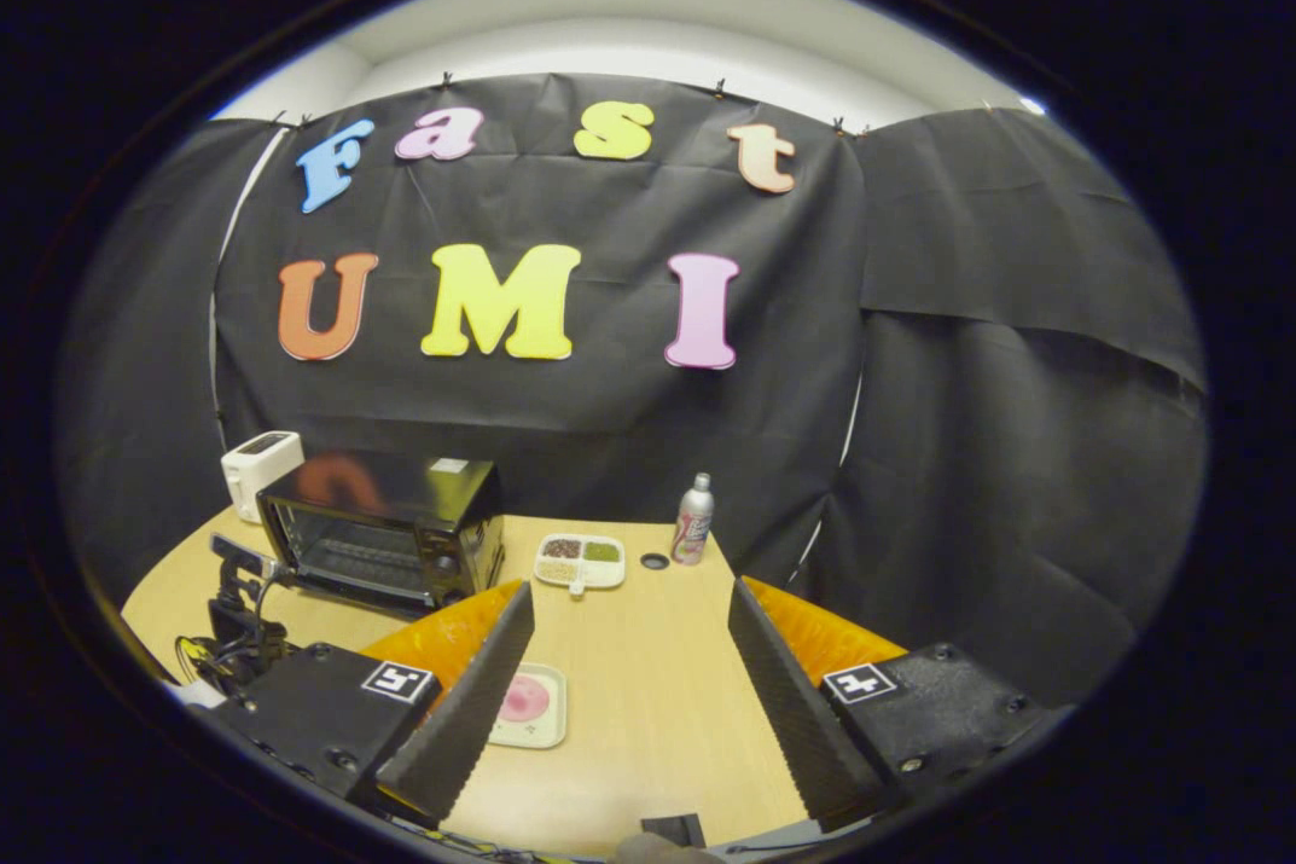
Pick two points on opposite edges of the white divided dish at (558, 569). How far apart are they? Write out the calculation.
Physical span ≈ 15.8 cm
Edges: (535, 564), (625, 564)
Apparent span = 625 − 535 = 90 px
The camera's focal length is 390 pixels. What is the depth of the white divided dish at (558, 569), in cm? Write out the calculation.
Distance = focal length × physical span / apparent span = 390 × 15.8 / 90 = 68.5 cm
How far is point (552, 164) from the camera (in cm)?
69.9
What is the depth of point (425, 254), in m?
0.708
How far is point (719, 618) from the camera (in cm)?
53.5
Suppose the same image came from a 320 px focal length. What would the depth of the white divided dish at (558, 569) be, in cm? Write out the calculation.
Distance = focal length × physical span / apparent span = 320 × 15.8 / 90 = 56.2 cm
